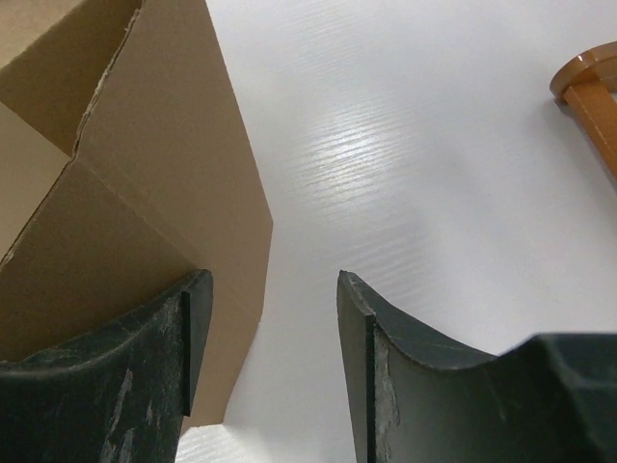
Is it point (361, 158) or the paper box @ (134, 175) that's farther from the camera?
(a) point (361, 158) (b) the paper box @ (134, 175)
a
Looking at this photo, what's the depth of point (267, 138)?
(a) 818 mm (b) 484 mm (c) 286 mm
c
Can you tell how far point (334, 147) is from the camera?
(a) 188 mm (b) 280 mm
b
